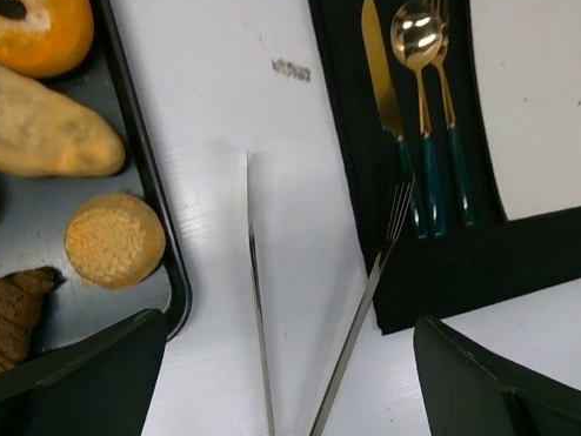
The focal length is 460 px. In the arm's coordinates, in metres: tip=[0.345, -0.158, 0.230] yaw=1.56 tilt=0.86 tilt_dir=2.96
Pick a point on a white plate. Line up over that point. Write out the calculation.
White plate: at (579, 61)
Spot straight below the gripper: (245, 281)
Offset right in the picture ≈ 0.274 m
Offset up in the picture ≈ 0.182 m
Picture right, in the arm's axes = (cos(yaw), sin(yaw)) = (cos(1.56), sin(1.56)) = (0.011, 1.000)
Picture up, in the arm's axes = (-sin(yaw), cos(yaw)) = (-1.000, 0.011)
Move = offset right × picture right + offset up × picture up = 0.274 × (0.011, 1.000) + 0.182 × (-1.000, 0.011) = (-0.179, 0.276) m
Target = tip + move = (0.345, -0.158) + (-0.179, 0.276) = (0.166, 0.118) m
Length of the move = √((-0.179)² + 0.276²) = 0.329 m
Already lined up (within 0.02 m)? 0.329 ≥ 0.02, so no
